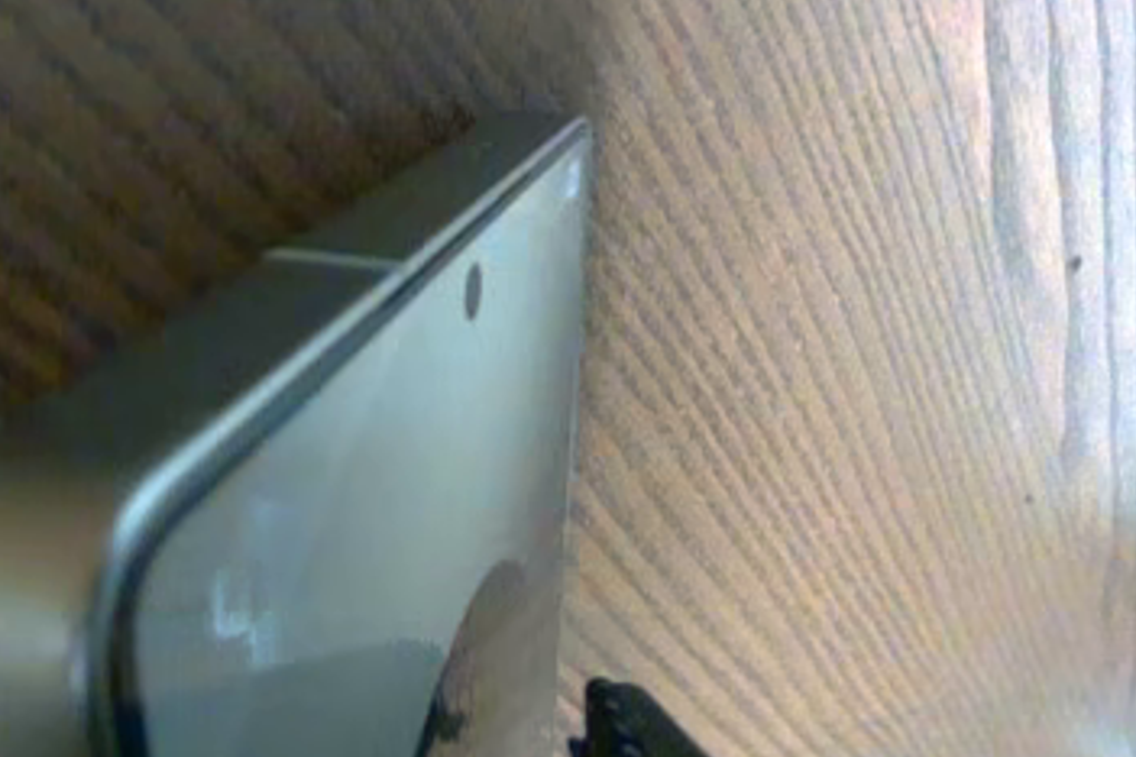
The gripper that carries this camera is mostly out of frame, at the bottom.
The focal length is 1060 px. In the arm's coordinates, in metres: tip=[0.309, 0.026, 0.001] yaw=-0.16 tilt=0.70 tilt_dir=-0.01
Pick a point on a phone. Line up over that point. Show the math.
Phone: at (218, 596)
Spot straight below the gripper: (422, 738)
Offset right in the picture: about -0.027 m
Offset up in the picture: about 0.033 m
Picture right, in the arm's axes = (cos(yaw), sin(yaw)) = (cos(-0.16), sin(-0.16)) = (0.987, -0.159)
Picture up, in the arm's axes = (-sin(yaw), cos(yaw)) = (0.159, 0.987)
Move = offset right * picture right + offset up * picture up = -0.027 * (0.987, -0.159) + 0.033 * (0.159, 0.987) = (-0.021, 0.037) m
Goal = tip + move = (0.309, 0.026) + (-0.021, 0.037) = (0.288, 0.063) m
Distance to move = sqrt((-0.021)^2 + 0.037^2) = 0.043 m
Already lined up (within 0.02 m)? 0.043 >= 0.02, so no
